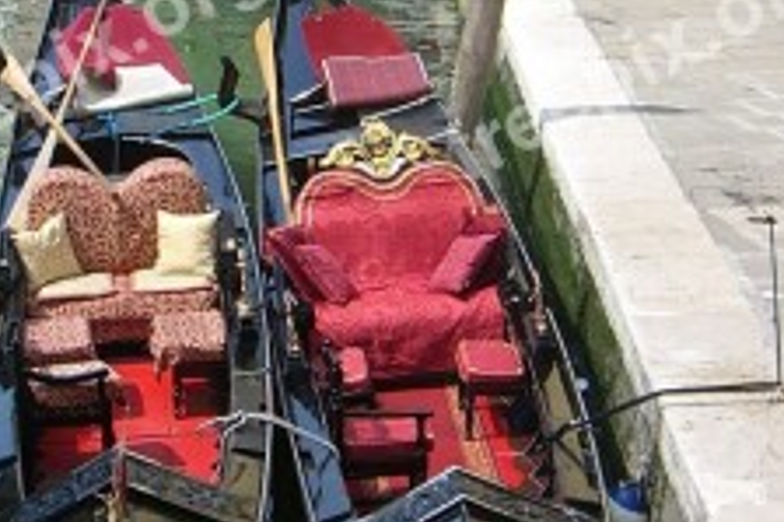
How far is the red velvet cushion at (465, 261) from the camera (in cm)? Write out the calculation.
Edge pixels: (434, 269), (496, 269)
Actual span ≈ 18.0 cm
Span in pixels = 496 - 434 = 62 px
Focal length ≈ 2380 px
Depth = focal length · actual span / span in pixels = 2380 · 18.0 / 62 = 691.0 cm
